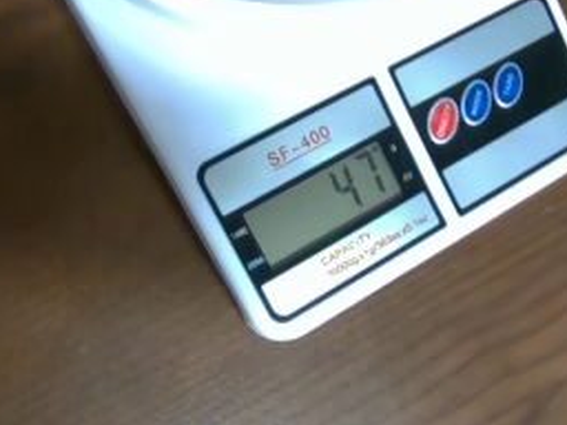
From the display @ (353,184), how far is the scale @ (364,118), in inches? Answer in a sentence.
Measured in 3D, the distance from the display @ (353,184) to the scale @ (364,118) is 0.9 in.
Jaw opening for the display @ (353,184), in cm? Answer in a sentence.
Width-wise, the display @ (353,184) comes in at 1.8 cm.
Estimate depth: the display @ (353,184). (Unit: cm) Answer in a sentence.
From the lens, the display @ (353,184) is about 23.1 cm away.
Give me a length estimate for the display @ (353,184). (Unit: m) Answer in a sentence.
The overall length of the display @ (353,184) works out to 0.051 m.
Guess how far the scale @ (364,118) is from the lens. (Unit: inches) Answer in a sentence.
The estimated depth of the scale @ (364,118) from the camera is 9.1 in.
